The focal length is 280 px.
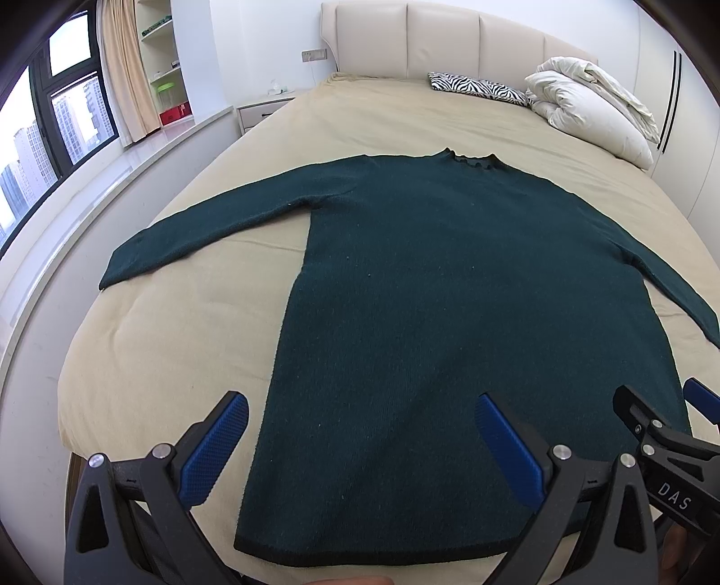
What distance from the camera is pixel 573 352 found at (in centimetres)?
18.0

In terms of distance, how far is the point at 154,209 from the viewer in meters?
0.97

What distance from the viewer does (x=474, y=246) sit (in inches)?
10.03

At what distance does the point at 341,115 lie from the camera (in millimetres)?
608

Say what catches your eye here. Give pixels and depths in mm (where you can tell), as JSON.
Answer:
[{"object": "folded white duvet", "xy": [590, 108]}, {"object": "beige bed", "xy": [180, 351], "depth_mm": 200}, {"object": "dark green long-sleeved sweater", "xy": [450, 279], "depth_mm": 230}, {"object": "zebra-print cushion", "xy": [477, 88], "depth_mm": 1043}, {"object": "window ledge", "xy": [113, 180]}]

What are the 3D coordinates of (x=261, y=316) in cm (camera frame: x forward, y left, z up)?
(22.1, 8.3, -0.7)

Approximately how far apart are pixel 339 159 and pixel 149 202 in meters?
1.12

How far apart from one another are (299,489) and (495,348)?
0.17 metres

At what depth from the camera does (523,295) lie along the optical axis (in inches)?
8.54

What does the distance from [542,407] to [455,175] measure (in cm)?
32.1

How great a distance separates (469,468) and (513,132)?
2.884 ft

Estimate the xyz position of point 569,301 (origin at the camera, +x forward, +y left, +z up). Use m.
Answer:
(0.210, -0.203, 0.007)

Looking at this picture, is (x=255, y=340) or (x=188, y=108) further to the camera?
(x=188, y=108)

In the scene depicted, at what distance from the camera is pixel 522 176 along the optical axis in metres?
0.36

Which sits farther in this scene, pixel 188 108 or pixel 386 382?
pixel 188 108

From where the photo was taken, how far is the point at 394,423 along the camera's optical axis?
0.16 meters

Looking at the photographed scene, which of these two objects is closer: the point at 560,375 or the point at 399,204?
the point at 560,375

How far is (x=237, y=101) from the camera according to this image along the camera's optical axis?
1.40 metres
